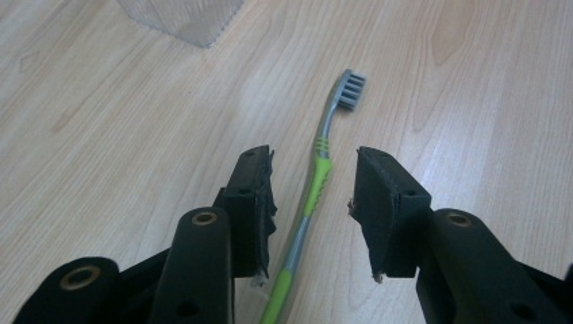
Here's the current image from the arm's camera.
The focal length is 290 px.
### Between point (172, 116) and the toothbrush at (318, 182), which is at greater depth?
Point (172, 116)

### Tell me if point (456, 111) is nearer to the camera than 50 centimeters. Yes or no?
Yes

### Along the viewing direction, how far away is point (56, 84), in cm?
Around 21.4 centimeters

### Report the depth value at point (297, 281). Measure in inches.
Around 6.5 inches

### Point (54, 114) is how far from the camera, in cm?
Around 20.5 centimeters

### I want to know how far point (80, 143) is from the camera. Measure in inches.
Around 7.7 inches

